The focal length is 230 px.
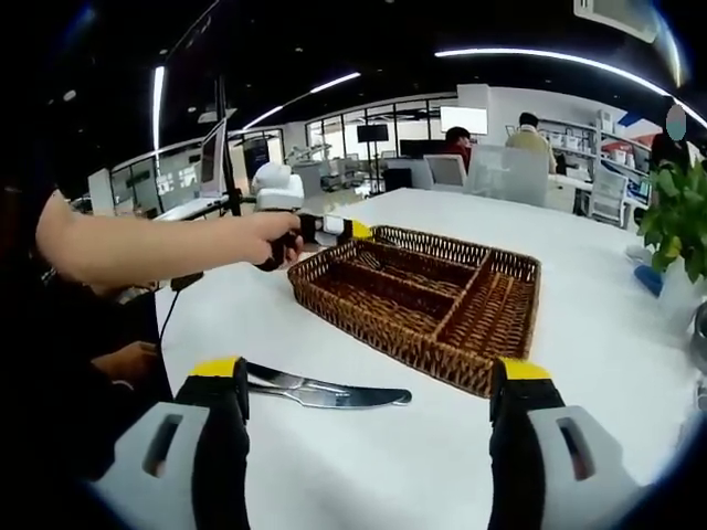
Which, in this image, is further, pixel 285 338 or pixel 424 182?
pixel 424 182

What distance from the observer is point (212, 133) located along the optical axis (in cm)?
59.1

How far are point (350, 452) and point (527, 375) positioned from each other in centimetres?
16.1

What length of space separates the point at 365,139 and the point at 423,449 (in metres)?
4.384

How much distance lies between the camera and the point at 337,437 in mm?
161

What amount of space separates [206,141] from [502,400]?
1.010 meters

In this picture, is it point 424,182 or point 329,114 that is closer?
point 424,182

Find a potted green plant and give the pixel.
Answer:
[676,215]

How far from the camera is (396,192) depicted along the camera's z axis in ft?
3.627

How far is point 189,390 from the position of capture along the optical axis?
6.1 cm

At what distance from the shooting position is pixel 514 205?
809mm

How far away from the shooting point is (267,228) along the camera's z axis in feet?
0.898

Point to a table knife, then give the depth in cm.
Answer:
[331, 394], 20.9 cm

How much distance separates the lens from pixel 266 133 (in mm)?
5310

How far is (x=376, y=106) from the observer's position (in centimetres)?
481.8

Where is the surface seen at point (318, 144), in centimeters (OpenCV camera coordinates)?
(-124.4, -294.9, 551.6)

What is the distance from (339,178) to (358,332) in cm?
537.7

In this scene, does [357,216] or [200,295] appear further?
[357,216]

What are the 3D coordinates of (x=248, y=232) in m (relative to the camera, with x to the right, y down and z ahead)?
(-0.142, -0.029, 0.254)

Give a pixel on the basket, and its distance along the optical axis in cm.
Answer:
[376,320], 24.9 cm
